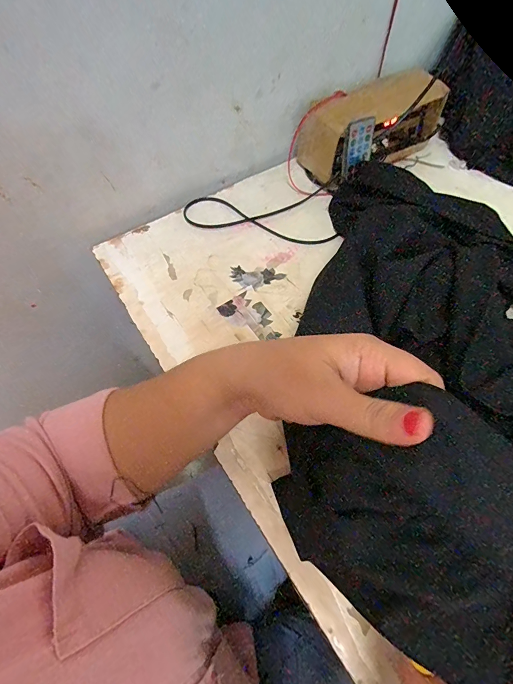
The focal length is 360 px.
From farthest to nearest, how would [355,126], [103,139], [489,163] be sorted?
[489,163] > [355,126] > [103,139]

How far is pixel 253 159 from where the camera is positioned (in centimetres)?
49.3

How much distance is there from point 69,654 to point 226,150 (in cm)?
49.2

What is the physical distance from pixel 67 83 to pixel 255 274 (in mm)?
241

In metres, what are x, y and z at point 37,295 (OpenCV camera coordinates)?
(-0.285, -0.060, 0.470)

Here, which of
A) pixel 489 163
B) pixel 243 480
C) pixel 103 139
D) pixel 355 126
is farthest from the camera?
pixel 489 163

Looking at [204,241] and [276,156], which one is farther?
[276,156]

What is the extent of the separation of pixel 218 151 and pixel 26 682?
495 mm

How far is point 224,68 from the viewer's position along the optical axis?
0.40 meters

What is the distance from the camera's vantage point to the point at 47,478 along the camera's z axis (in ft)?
0.81

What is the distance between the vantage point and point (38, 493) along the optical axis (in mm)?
235

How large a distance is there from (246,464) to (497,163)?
1.685 feet

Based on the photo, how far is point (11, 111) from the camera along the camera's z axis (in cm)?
28.7

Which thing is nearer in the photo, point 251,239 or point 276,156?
point 251,239

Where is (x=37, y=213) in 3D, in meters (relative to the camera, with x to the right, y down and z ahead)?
(-0.239, -0.141, 0.394)

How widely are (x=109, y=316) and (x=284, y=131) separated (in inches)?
14.30

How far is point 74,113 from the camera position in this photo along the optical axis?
33.2 centimetres

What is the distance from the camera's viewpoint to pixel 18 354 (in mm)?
502

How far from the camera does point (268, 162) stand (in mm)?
507

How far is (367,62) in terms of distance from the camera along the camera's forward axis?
0.48 metres

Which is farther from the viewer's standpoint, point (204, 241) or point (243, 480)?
point (204, 241)

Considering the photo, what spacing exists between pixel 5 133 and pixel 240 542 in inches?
18.54

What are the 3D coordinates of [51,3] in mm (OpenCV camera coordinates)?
(-144, -238, 253)
